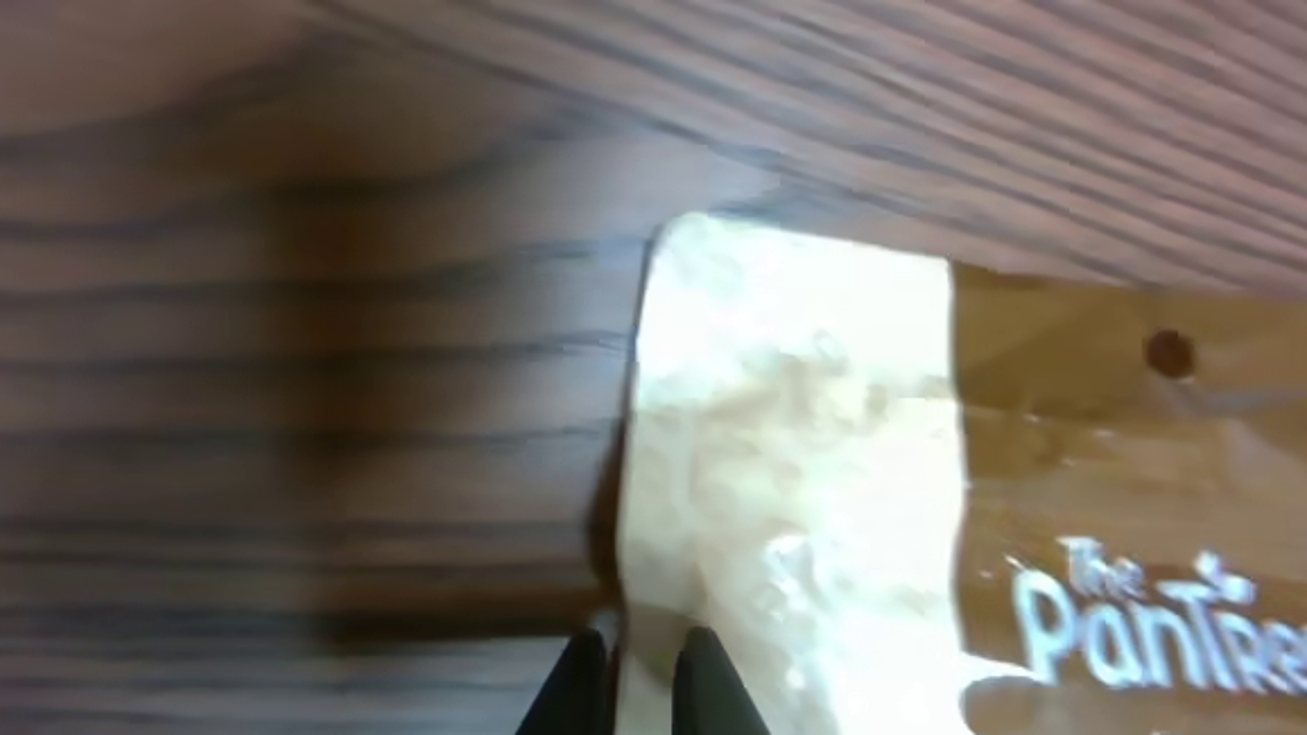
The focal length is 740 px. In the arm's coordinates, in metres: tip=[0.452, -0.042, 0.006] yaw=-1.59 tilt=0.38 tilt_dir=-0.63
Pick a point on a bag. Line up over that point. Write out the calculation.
Bag: at (989, 489)
Where the gripper would land: (627, 662)
Error right in the picture: about 0.056 m
Error up in the picture: about 0.020 m
Picture right, in the arm's axes = (cos(yaw), sin(yaw)) = (cos(-1.59), sin(-1.59)) = (-0.019, -1.000)
Picture up, in the arm's axes = (-sin(yaw), cos(yaw)) = (1.000, -0.019)
Move = error right * picture right + error up * picture up = 0.056 * (-0.019, -1.000) + 0.020 * (1.000, -0.019) = (0.019, -0.056) m
Target = tip + move = (0.452, -0.042) + (0.019, -0.056) = (0.471, -0.098) m
Distance to move = sqrt(0.019^2 + (-0.056)^2) = 0.059 m
Lined up to begin with (within 0.02 m)? 0.059 >= 0.02, so no
